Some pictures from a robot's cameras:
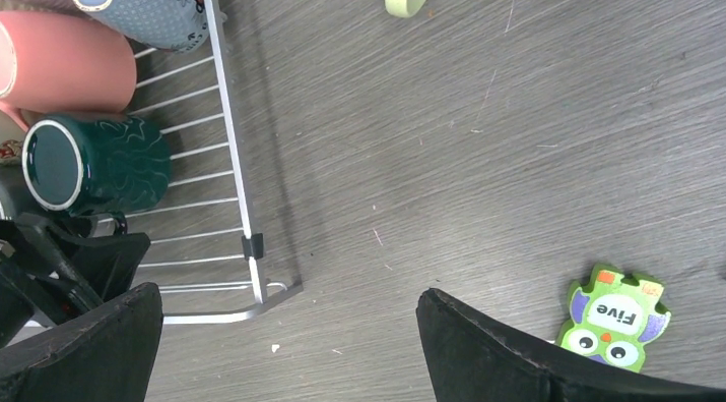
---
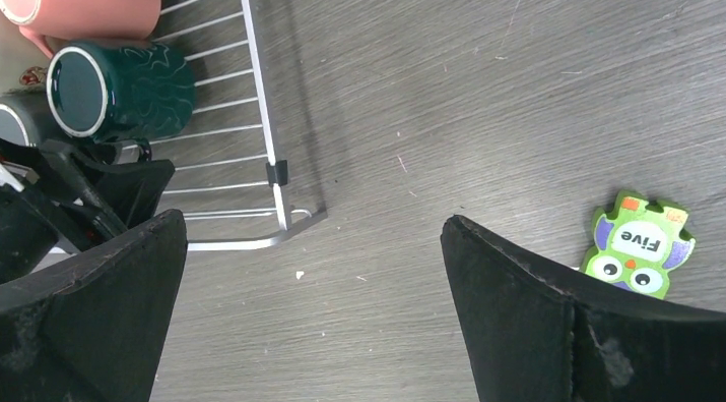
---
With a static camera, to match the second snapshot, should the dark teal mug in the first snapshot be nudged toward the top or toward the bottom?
toward the top

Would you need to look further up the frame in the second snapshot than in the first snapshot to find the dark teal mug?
yes

